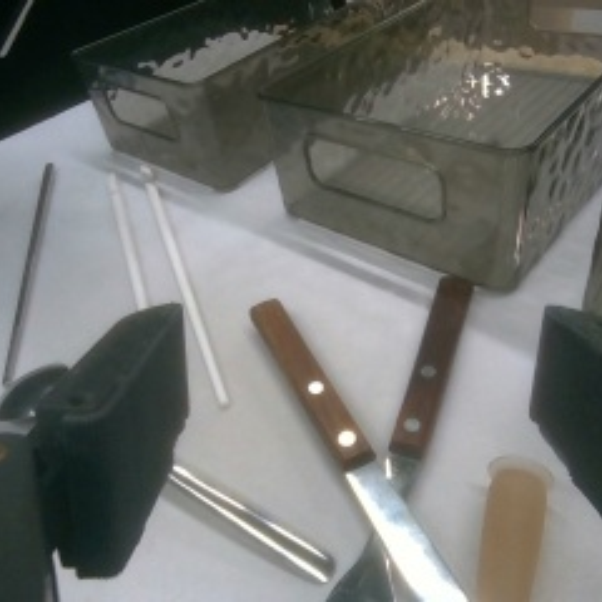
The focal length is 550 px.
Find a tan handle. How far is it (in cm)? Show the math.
Pixel: (515, 507)
Endpoints: (482, 527), (539, 535)
Size in the image = sqrt((539 - 482)^2 + (535 - 527)^2) = 58 px
Physical size: about 1.7 cm
Depth = focal length * physical size / size in the image = 550 * 1.7 / 58 = 16.1 cm
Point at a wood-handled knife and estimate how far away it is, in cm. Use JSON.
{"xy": [422, 570], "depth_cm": 16.9}
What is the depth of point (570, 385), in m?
0.090
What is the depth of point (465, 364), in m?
0.233
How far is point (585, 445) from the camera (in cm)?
8.6
